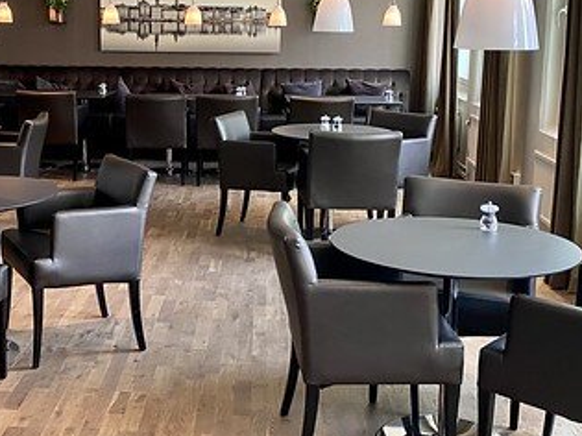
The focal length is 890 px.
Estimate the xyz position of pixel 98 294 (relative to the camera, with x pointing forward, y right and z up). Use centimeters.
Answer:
(458, -99, -40)

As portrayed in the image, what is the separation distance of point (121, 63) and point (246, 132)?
161 inches

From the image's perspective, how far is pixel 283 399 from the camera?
3.62 metres

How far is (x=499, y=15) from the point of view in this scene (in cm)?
312

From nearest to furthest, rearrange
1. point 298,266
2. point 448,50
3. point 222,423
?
point 298,266, point 222,423, point 448,50

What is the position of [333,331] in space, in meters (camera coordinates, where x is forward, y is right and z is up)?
(2.95, 0.13, -0.36)

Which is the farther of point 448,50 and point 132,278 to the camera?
point 448,50

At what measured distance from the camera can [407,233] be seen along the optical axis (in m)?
3.48

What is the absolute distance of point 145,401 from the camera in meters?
3.66

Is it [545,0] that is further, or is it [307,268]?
[545,0]

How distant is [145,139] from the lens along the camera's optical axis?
26.2 feet

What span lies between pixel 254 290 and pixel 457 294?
189 cm

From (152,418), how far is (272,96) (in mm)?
6392

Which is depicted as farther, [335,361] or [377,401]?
[377,401]

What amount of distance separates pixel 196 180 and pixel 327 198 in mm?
2980

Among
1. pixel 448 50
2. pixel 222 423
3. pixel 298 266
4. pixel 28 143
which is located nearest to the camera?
pixel 298 266

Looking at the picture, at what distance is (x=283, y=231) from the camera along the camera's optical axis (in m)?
3.07

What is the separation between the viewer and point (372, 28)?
402 inches

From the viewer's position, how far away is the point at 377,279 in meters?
3.61

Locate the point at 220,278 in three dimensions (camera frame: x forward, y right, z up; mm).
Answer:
(5402, -424, -359)

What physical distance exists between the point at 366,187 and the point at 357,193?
7cm

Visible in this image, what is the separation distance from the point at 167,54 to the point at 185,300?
5887 mm

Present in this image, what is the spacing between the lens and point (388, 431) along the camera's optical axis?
3.45 meters
